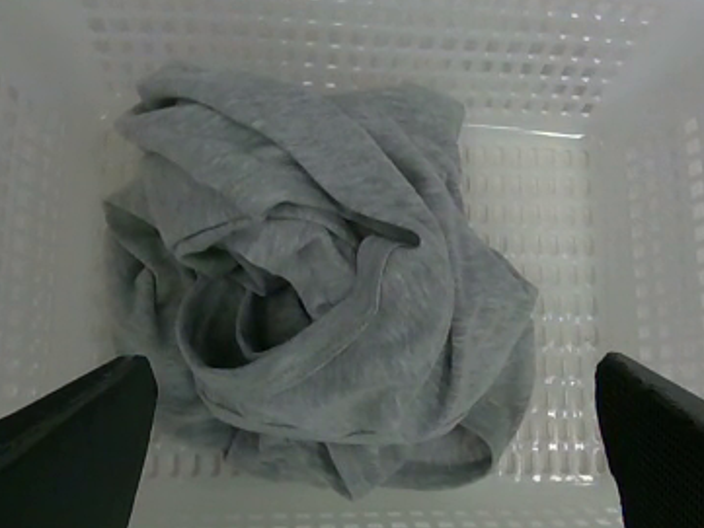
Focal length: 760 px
Looking at this photo, what's the depth of the point at (215, 184)? ~0.259 m
Please tell me the depth of the point at (381, 238) as seen from the camera. ~0.255 m
camera to the point at (301, 65) distance pls ~0.355 m
Which one is more distant from the lens: the point at (116, 443) or the point at (279, 207)? the point at (279, 207)
